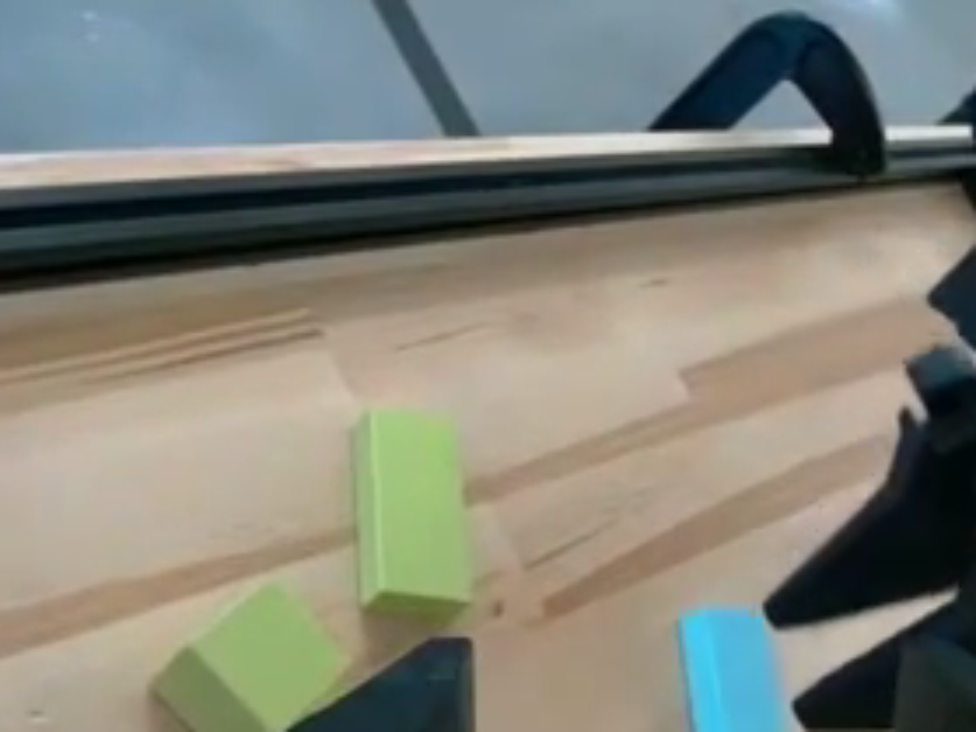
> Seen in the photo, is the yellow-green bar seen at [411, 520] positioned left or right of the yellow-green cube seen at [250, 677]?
right
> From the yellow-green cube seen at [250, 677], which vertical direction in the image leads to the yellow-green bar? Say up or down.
up
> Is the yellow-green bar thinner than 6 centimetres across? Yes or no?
Yes.
